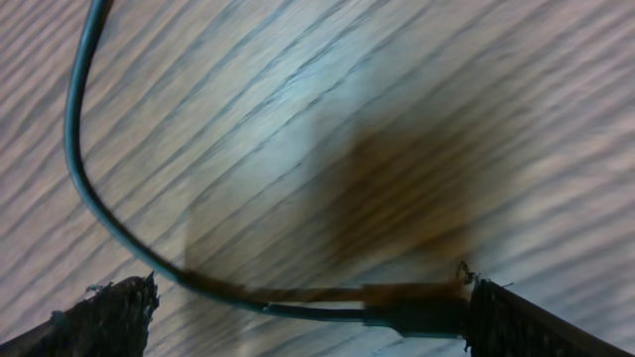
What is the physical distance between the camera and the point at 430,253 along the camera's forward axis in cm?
10.6

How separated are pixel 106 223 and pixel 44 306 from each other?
0.049 m

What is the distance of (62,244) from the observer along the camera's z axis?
127 mm

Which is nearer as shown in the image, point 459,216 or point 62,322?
point 62,322

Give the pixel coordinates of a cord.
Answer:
[89,188]

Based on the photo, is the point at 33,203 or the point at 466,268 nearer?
the point at 466,268

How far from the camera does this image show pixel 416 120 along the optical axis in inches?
3.98

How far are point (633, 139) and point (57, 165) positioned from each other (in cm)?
19.4

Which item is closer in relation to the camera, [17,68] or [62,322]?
[62,322]

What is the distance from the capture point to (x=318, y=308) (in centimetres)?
11.4

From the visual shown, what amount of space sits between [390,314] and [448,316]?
1.9 centimetres

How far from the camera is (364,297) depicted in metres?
0.111

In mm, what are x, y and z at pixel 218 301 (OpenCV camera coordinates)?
(-36, 46, 119)

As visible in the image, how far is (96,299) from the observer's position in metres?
0.073

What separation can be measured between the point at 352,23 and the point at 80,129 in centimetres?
10.5

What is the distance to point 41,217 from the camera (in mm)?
126

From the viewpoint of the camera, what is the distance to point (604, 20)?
90mm

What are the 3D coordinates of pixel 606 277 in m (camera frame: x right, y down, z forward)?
(0.090, 0.031, 0.099)
